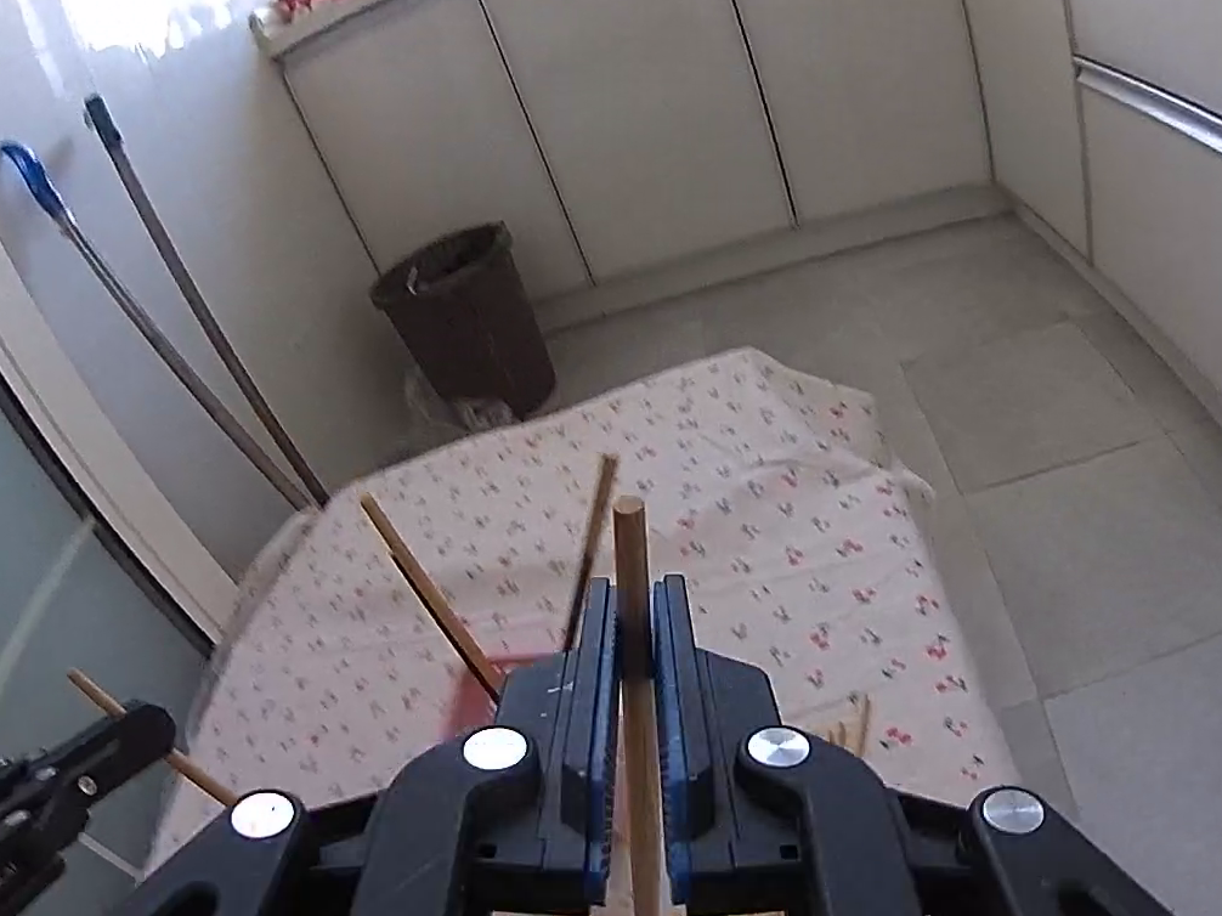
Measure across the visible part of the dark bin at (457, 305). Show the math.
True size ≈ 21.5 cm
Opposite edges: (409, 350), (532, 311)
Size in pixels = √((532 - 409)² + (350 - 311)²) = 129 px
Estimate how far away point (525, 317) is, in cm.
125.3
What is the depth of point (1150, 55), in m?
0.599
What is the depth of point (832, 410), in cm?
66.9
